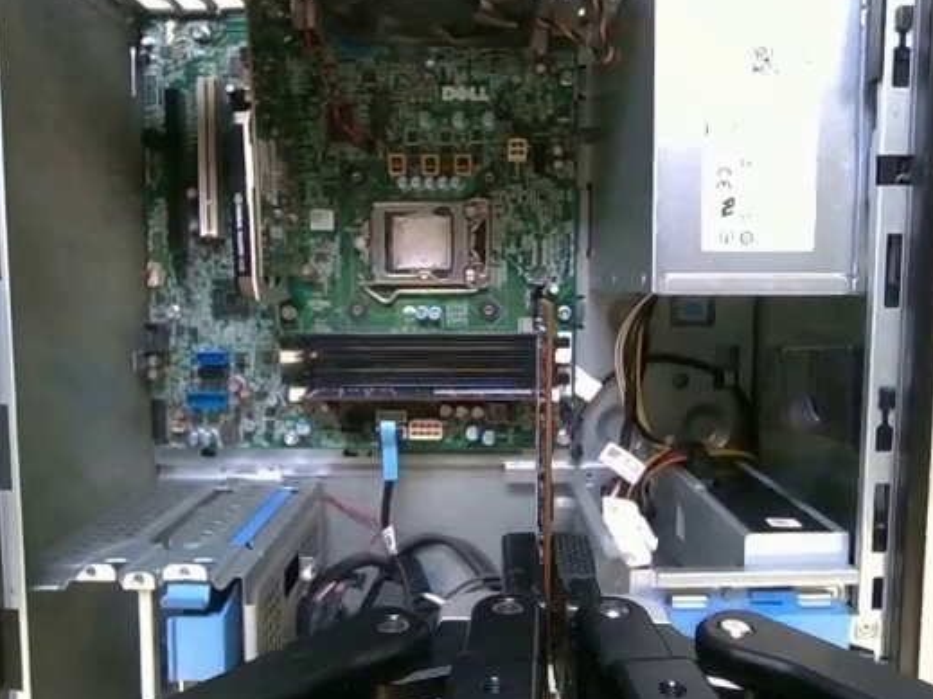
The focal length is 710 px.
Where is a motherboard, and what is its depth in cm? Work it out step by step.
Position in the image: (374, 194)
Endpoints: (148, 217), (577, 217)
Apparent size = 577 − 148 = 429 px
True size ≈ 24.4 cm
Depth = focal length × true size / apparent size = 710 × 24.4 / 429 = 40.4 cm
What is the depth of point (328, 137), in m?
0.40
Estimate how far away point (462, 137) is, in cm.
40.0
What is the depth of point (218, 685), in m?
0.09
